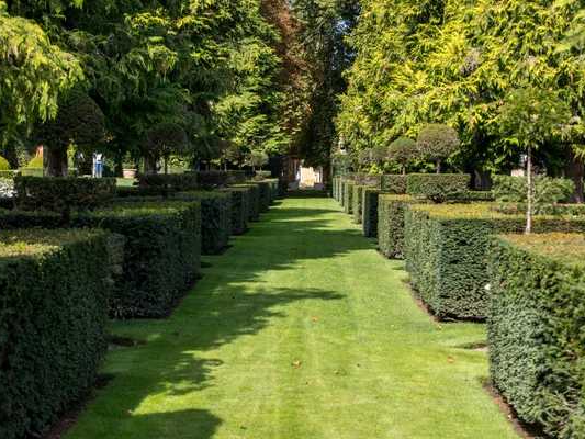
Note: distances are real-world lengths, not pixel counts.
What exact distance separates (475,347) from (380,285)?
5.32 meters

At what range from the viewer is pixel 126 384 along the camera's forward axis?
894 cm

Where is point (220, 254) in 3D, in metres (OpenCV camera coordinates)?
(-1.95, 0.93, 21.59)

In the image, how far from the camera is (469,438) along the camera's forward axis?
731 centimetres

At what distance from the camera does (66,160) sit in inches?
760

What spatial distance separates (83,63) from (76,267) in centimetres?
1005

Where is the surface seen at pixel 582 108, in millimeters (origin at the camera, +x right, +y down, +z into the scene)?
(7283, -2800, 20010)

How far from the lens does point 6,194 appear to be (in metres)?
26.1

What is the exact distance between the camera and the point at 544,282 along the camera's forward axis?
6.76 metres

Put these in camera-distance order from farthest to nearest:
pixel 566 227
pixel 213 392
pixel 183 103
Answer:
pixel 183 103
pixel 566 227
pixel 213 392

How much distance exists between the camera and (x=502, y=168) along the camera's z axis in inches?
1089

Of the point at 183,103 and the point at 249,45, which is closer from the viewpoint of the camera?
the point at 183,103

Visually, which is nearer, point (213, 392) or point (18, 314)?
point (18, 314)

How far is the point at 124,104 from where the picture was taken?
2085 centimetres

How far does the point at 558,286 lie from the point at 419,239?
8.49 metres

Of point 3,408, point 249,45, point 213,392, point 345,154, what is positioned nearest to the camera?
point 3,408

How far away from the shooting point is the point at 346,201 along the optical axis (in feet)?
136

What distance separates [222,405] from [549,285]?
3.53m

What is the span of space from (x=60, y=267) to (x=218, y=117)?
2938 cm

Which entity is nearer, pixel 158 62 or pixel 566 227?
pixel 566 227

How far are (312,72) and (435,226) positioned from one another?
162 feet

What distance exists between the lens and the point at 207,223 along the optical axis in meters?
21.0

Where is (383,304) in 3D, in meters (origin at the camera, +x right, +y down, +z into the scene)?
(1.65, 1.54, 14.43)
